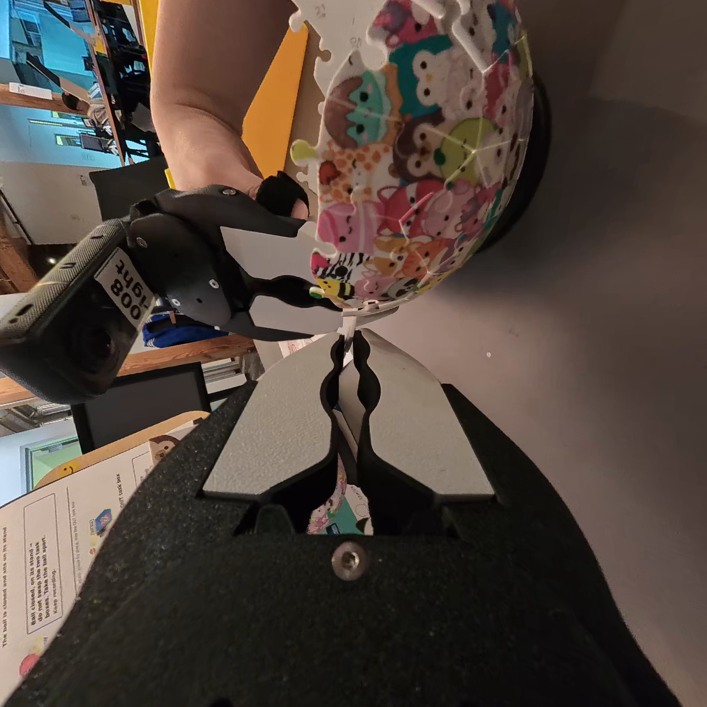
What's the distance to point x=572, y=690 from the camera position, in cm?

3.8 centimetres.

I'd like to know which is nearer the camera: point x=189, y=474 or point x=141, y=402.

Point x=189, y=474.

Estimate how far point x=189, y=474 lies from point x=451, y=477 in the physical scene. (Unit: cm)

5.9 centimetres.

